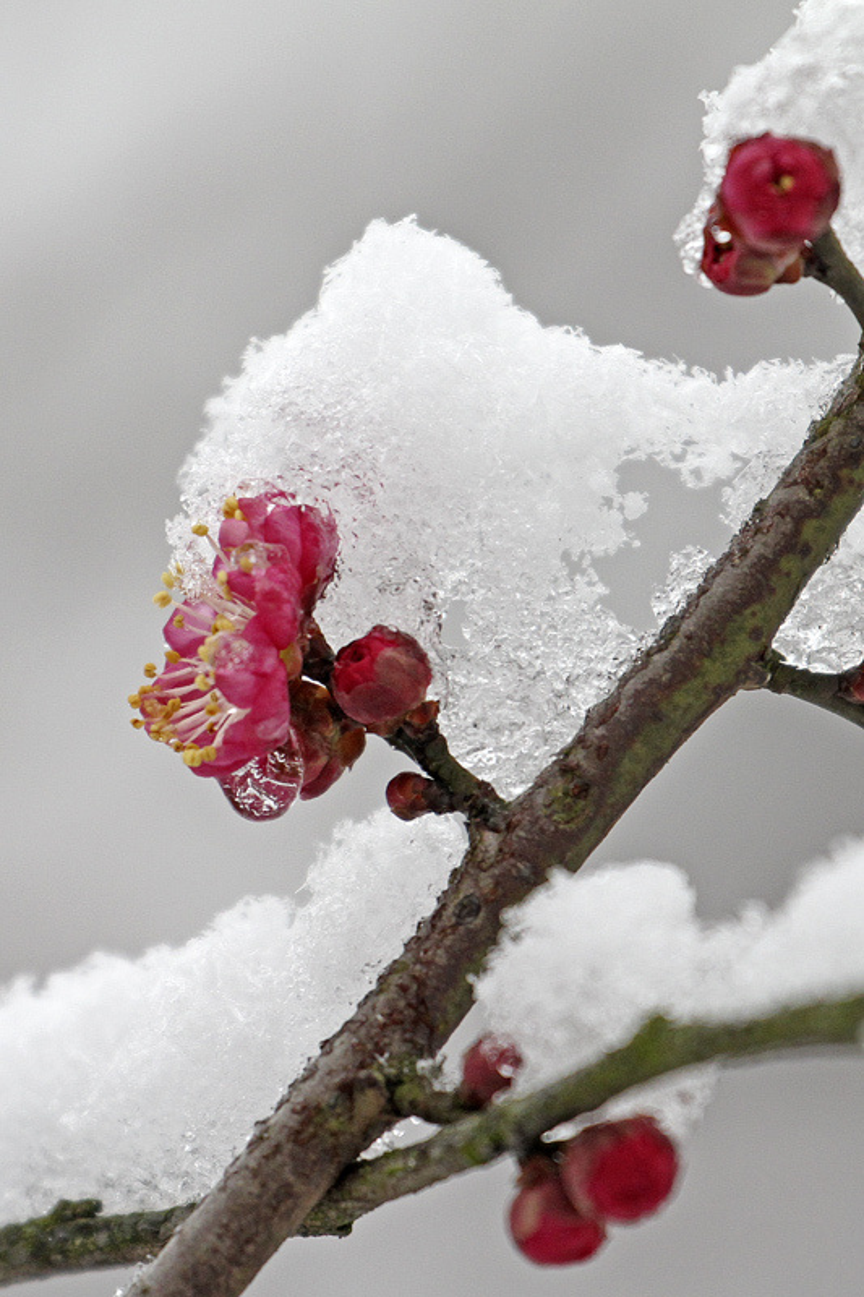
What length does the thin twig seen at (423, 749) have?
20 mm.
Could you check which is nearer to the camera, the red flower bud seen at (620, 1169) or the thin twig seen at (423, 749)?
The red flower bud.
